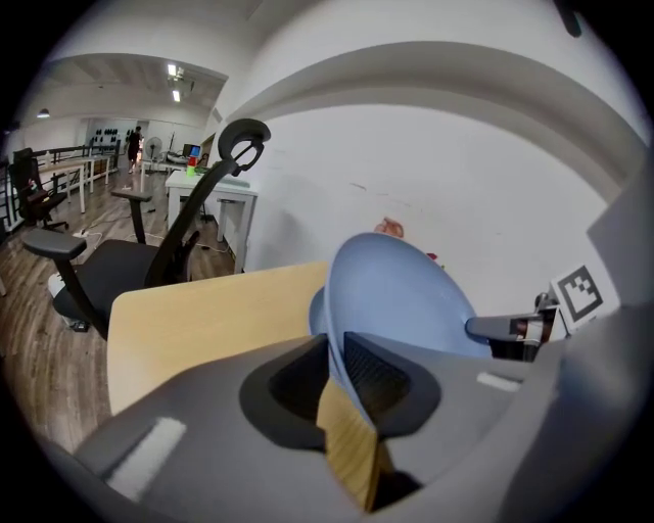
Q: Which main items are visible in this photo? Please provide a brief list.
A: Blue plate, gripper, office chairs, tables, square black-and-white marker
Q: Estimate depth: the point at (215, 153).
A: 157.6 cm.
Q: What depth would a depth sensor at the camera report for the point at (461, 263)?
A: 33.9 cm.
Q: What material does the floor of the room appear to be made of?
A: Wood or wood-look planks
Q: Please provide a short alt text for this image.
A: A robotic gripper holds a blue plate near a light-coloured tabletop in an open office.
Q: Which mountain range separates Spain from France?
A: The Pyrenees
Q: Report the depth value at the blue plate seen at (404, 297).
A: 17.9 cm.
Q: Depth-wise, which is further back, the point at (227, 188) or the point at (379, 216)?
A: The point at (227, 188).
